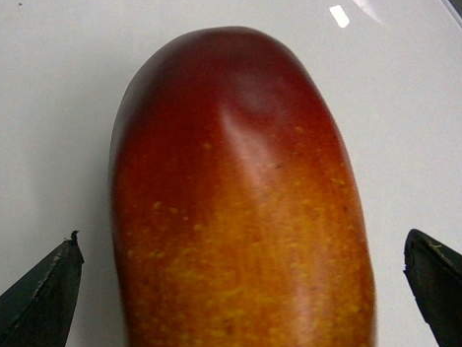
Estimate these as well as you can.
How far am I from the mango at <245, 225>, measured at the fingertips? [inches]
~1.3 in.

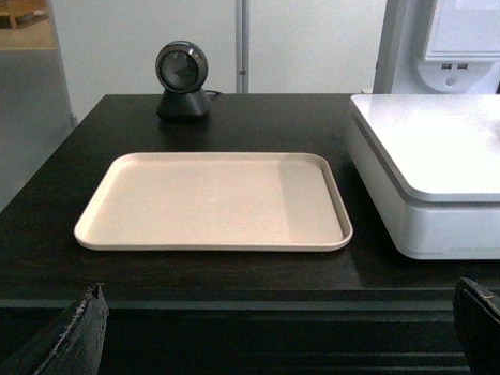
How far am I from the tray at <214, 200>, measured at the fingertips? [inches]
~17.2 in.

